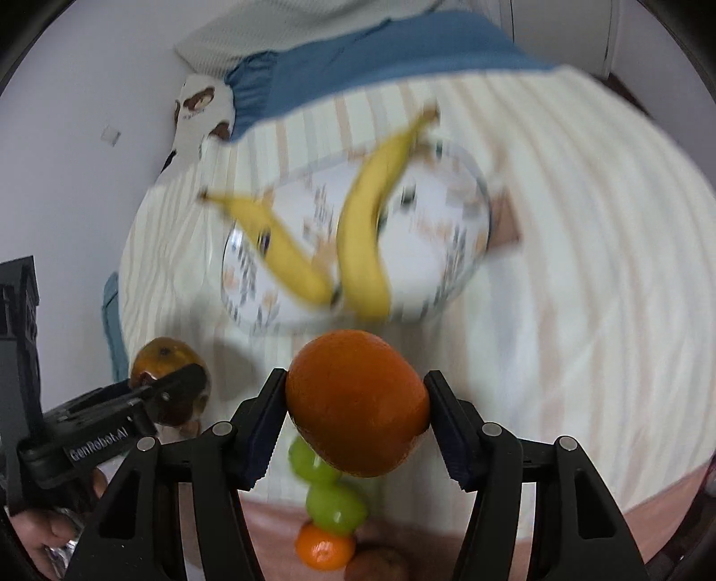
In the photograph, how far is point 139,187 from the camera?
0.801m

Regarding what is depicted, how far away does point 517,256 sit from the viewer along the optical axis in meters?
0.166

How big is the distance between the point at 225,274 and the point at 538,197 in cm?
31.2

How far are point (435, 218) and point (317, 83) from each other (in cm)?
98.5

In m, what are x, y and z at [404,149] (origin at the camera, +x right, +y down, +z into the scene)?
(0.040, -0.127, 0.202)

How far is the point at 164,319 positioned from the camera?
0.297 m

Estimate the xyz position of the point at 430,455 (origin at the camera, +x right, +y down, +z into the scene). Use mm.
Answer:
(55, 111, 175)

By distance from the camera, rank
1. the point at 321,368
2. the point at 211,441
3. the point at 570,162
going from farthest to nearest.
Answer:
1. the point at 570,162
2. the point at 321,368
3. the point at 211,441

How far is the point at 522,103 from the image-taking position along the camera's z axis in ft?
0.617

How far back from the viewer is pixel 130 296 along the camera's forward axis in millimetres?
375

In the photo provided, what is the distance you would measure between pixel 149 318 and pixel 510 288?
42.3 centimetres

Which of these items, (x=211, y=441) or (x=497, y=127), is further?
(x=497, y=127)

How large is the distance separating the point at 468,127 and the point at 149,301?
1.490 feet

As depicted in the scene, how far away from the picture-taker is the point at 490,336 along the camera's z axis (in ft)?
0.552

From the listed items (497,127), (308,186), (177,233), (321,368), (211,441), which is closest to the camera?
(211,441)

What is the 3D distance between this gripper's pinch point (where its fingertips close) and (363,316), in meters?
0.067

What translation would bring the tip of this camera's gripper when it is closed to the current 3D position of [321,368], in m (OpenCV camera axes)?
(-0.013, -0.013, -0.034)

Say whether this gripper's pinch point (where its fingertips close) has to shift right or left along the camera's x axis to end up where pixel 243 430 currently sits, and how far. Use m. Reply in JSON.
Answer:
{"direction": "left", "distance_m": 0.036}

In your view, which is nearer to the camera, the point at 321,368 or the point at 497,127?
the point at 321,368

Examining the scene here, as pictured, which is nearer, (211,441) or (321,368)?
(211,441)

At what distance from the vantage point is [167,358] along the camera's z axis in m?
0.178

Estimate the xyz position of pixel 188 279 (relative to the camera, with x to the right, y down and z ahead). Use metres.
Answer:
(-0.204, -0.029, 0.293)

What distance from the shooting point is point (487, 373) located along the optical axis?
0.164 metres

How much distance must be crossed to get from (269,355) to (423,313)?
0.149 m

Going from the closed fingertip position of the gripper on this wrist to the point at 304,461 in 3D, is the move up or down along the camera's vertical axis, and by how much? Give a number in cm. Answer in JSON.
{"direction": "down", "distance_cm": 10.2}

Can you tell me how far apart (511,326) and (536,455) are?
114 millimetres

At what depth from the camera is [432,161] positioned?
0.668ft
